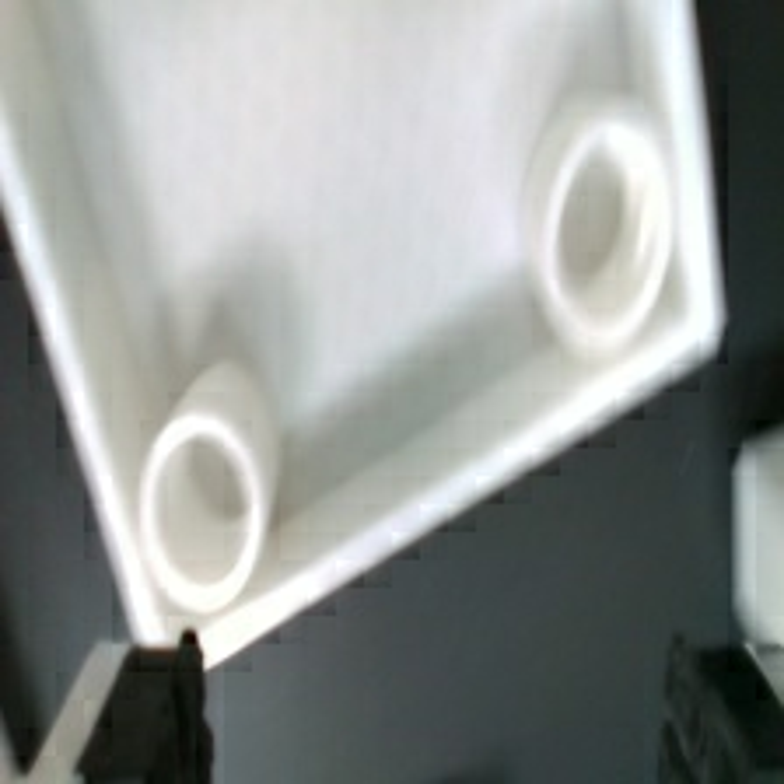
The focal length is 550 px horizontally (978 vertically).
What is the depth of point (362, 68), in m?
0.159
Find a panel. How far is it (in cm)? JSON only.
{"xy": [351, 246], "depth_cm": 16.8}
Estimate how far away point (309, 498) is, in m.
0.181
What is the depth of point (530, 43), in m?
0.159
